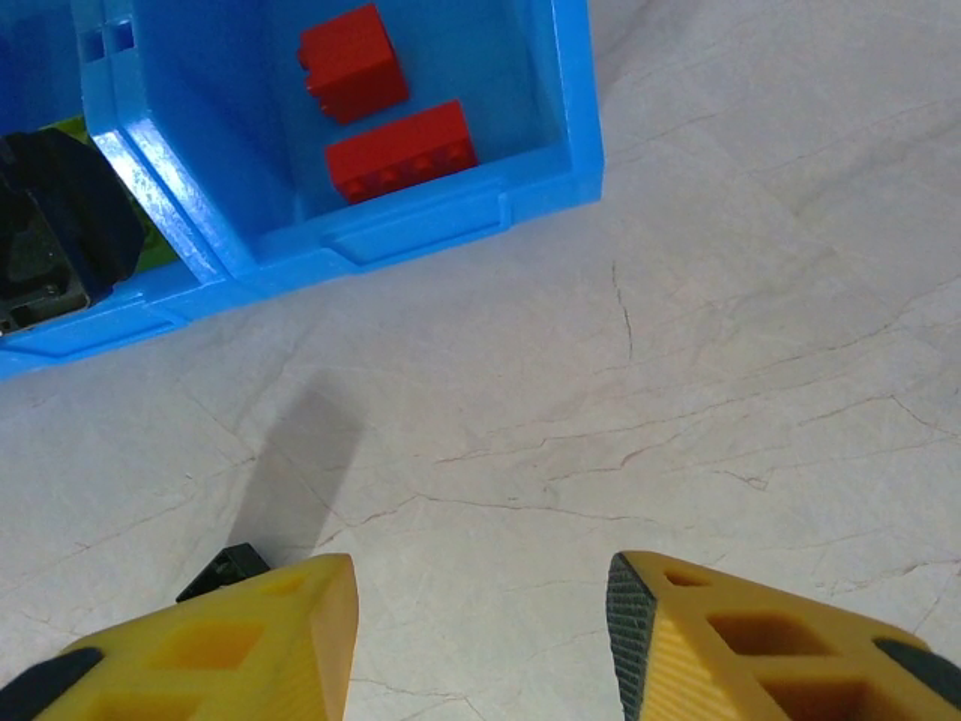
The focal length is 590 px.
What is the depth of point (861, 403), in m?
0.24
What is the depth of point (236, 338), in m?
0.29
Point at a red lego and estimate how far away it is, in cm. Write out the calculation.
Position in the image: (425, 146)
Endpoints: (331, 177), (467, 132)
Span in the image = √((467 − 331)² + (177 − 132)²) = 143 px
Physical span ≈ 6.2 cm
Distance = focal length × physical span / span in the image = 590 × 6.2 / 143 = 25.6 cm
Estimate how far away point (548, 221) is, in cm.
27.6
